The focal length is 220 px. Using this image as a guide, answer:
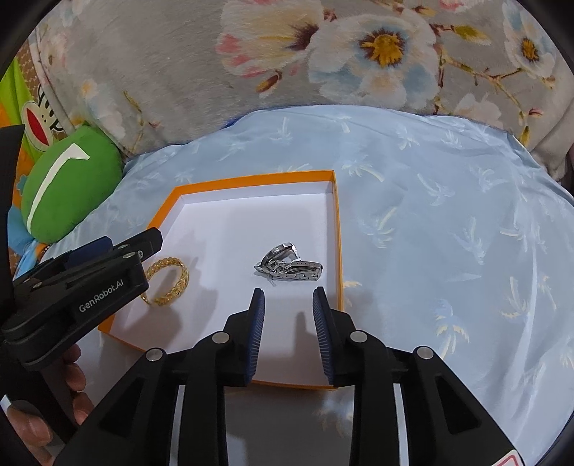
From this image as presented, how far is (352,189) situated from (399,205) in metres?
0.057

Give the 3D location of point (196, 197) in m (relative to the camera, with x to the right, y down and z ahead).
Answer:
(-0.124, -0.059, 0.278)

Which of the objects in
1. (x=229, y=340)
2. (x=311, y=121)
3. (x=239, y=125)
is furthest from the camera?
(x=239, y=125)

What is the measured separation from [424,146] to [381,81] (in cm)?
13.3

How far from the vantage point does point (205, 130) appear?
1.297 feet

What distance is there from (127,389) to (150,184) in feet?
1.222

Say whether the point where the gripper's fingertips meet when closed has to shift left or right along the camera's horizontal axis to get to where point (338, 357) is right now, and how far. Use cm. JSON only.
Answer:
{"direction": "right", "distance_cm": 1.7}

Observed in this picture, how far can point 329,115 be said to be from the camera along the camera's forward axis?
0.299 meters

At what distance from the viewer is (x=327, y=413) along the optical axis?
111 mm

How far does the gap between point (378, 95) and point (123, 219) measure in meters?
0.479

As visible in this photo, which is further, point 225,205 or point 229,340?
point 225,205

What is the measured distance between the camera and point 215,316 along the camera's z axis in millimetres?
172

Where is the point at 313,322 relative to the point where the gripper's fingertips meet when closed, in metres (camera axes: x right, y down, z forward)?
(0.018, 0.024, 0.029)

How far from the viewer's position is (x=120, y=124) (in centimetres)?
35.4

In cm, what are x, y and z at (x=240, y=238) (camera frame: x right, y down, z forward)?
(-4.9, -0.3, 22.7)

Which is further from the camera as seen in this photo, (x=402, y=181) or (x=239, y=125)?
(x=239, y=125)

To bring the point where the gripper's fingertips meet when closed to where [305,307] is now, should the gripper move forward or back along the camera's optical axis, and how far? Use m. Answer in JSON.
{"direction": "forward", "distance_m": 0.038}

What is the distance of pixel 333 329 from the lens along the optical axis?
84mm

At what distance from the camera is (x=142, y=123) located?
0.363 metres

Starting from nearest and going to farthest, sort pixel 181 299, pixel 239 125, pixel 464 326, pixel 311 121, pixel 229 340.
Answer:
pixel 229 340, pixel 464 326, pixel 181 299, pixel 311 121, pixel 239 125

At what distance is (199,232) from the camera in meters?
0.244

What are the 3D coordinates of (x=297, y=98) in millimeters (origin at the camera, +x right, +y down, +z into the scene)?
(15, -249, 330)

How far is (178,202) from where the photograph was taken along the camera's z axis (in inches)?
10.81

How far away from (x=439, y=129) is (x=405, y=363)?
13.92 inches

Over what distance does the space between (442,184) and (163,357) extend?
0.302 m

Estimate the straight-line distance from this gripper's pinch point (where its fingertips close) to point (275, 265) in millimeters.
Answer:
60
